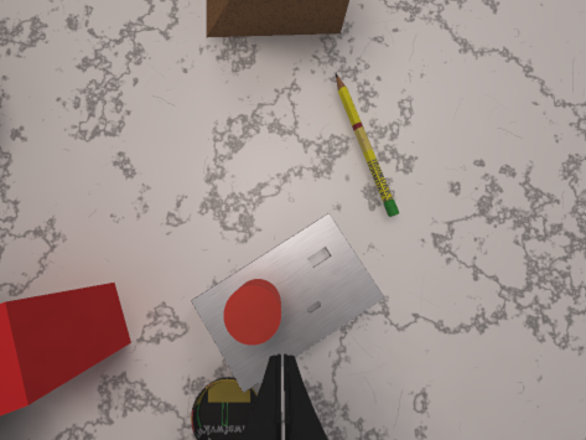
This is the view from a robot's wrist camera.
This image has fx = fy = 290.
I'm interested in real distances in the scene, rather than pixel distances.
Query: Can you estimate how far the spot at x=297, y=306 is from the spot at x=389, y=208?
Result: approx. 109 millimetres
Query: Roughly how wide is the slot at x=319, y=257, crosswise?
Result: approx. 8 millimetres
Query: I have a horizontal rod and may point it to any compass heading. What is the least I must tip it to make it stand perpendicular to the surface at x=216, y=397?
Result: approx. 90 deg
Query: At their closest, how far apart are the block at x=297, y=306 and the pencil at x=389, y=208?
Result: approx. 47 millimetres
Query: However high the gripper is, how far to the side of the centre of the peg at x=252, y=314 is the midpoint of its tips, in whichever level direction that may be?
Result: approx. 21 millimetres
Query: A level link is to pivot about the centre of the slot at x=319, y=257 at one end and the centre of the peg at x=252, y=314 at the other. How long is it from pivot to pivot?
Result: approx. 51 millimetres
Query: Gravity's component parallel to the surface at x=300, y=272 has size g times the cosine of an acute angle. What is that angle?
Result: approx. 90 deg
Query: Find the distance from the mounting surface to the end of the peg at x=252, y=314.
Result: approx. 39 millimetres
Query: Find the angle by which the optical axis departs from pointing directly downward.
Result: approx. 7 deg
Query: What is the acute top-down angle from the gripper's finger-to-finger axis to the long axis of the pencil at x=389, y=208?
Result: approx. 71 deg
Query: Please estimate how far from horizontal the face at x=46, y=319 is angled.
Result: approx. 90 deg
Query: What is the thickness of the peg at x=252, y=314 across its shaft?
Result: approx. 31 millimetres
